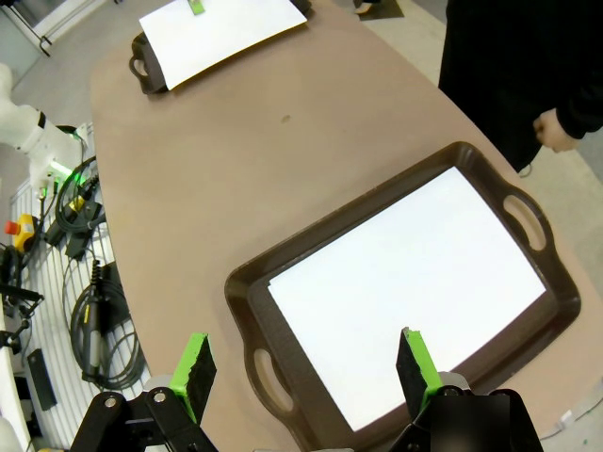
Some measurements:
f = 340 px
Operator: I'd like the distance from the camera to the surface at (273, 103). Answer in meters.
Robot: About 0.543 m
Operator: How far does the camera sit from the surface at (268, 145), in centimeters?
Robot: About 51.5 cm
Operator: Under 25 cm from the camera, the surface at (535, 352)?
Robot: No
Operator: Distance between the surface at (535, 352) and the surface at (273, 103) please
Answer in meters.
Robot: About 0.534 m
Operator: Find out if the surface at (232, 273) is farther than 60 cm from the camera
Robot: No
